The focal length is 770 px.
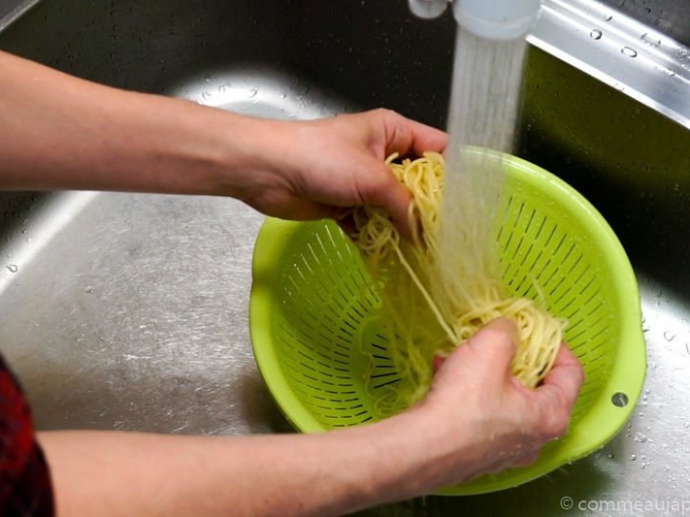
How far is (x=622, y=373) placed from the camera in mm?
797

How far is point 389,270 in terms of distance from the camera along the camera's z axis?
36.0 inches

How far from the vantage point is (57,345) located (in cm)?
110

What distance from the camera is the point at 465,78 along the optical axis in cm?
64

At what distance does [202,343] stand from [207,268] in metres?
0.12

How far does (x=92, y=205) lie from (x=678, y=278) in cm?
88

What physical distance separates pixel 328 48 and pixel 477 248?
0.49 meters

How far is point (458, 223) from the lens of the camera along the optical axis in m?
0.83

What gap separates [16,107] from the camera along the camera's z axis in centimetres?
74

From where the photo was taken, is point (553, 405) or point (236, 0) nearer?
point (553, 405)

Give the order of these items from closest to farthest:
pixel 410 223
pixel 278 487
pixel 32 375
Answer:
1. pixel 278 487
2. pixel 410 223
3. pixel 32 375

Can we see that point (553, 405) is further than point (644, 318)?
No

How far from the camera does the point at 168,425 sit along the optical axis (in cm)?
103

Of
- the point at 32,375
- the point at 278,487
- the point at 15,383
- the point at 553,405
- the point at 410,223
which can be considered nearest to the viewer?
the point at 15,383

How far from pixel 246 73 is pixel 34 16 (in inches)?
14.3

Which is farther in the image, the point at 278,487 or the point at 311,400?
the point at 311,400

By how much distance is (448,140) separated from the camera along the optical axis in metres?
0.77

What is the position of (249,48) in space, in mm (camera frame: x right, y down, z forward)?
(-156, -345, 1257)

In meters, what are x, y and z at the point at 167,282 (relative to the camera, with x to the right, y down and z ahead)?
(-0.26, 0.04, 1.14)

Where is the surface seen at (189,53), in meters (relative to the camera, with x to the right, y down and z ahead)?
(-0.25, -0.33, 1.24)

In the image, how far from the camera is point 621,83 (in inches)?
36.5

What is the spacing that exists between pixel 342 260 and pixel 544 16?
1.35 feet

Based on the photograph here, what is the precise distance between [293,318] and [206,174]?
22 centimetres
